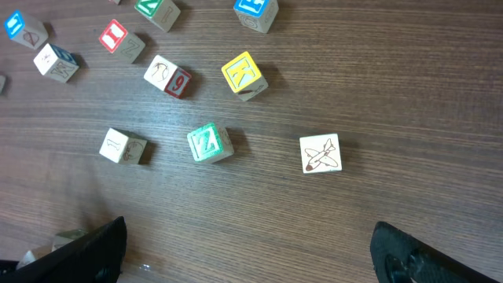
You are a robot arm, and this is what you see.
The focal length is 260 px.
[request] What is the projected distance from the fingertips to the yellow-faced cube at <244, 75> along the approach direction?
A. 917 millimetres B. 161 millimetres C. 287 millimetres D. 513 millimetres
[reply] B
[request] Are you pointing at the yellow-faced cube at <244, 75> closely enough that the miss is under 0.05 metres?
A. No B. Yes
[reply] B
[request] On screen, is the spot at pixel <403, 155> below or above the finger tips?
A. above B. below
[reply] A
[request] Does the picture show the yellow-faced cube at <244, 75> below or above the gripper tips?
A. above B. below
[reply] A
